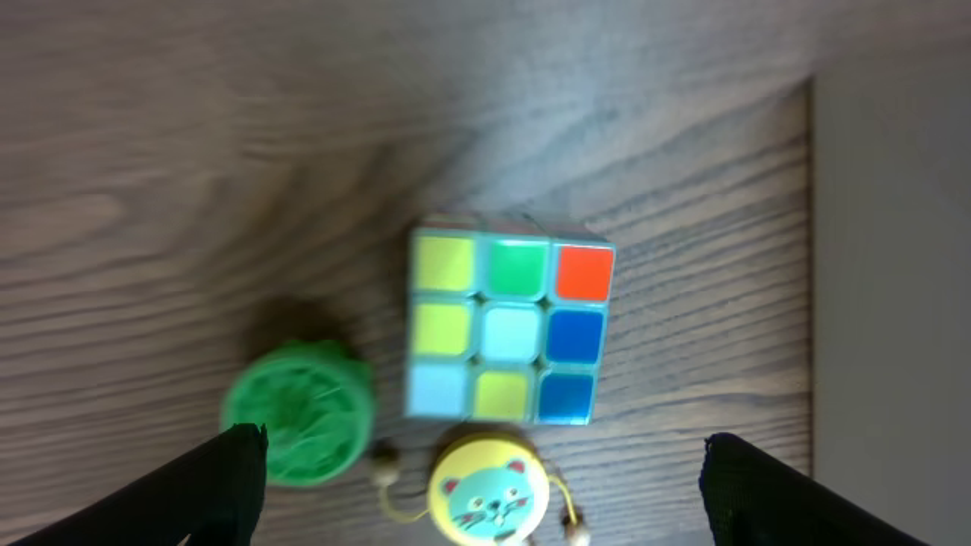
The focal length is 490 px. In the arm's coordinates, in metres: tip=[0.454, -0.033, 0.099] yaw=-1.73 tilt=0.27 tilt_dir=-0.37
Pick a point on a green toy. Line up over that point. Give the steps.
Green toy: pixel (301, 393)
Spot straight below the gripper: (475, 361)
Gap right in the picture ~ -0.061 m
Gap up in the picture ~ -0.025 m
Picture right, in the arm's axes = (cos(yaw), sin(yaw)) = (cos(-1.73), sin(-1.73)) = (-0.159, -0.987)
Picture up, in the arm's axes = (-sin(yaw), cos(yaw)) = (0.987, -0.159)
Move = gap right * picture right + gap up * picture up = -0.061 * (-0.159, -0.987) + (-0.025) * (0.987, -0.159) = (-0.015, 0.064) m
New position = tip + move = (0.454, -0.033) + (-0.015, 0.064) = (0.439, 0.031) m
Distance to move = sqrt((-0.015)**2 + 0.064**2) = 0.066 m
Lined up before the move (within 0.02 m)? 0.066 >= 0.02, so no
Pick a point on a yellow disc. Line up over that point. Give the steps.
Yellow disc: pixel (490, 480)
Spot straight below the gripper: (475, 361)
Gap right in the picture ~ 0.008 m
Gap up in the picture ~ -0.072 m
Picture right, in the arm's axes = (cos(yaw), sin(yaw)) = (cos(-1.73), sin(-1.73)) = (-0.159, -0.987)
Picture up, in the arm's axes = (-sin(yaw), cos(yaw)) = (0.987, -0.159)
Move = gap right * picture right + gap up * picture up = 0.008 * (-0.159, -0.987) + (-0.072) * (0.987, -0.159) = (-0.072, 0.004) m
New position = tip + move = (0.454, -0.033) + (-0.072, 0.004) = (0.382, -0.029) m
Distance to move = sqrt((-0.072)**2 + 0.004**2) = 0.072 m
Lined up before the move (within 0.02 m)? 0.072 >= 0.02, so no
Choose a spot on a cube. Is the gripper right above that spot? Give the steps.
Cube: pixel (510, 270)
Spot straight below the gripper: (475, 361)
Gap right in the picture ~ 0.010 m
Gap up in the picture ~ 0.026 m
Picture right, in the arm's axes = (cos(yaw), sin(yaw)) = (cos(-1.73), sin(-1.73)) = (-0.159, -0.987)
Picture up, in the arm's axes = (-sin(yaw), cos(yaw)) = (0.987, -0.159)
Move = gap right * picture right + gap up * picture up = 0.010 * (-0.159, -0.987) + 0.026 * (0.987, -0.159) = (0.024, -0.014) m
New position = tip + move = (0.454, -0.033) + (0.024, -0.014) = (0.478, -0.047) m
Distance to move = sqrt(0.024**2 + (-0.014)**2) = 0.028 m
Lined up (within 0.02 m)? 0.028 >= 0.02, so no
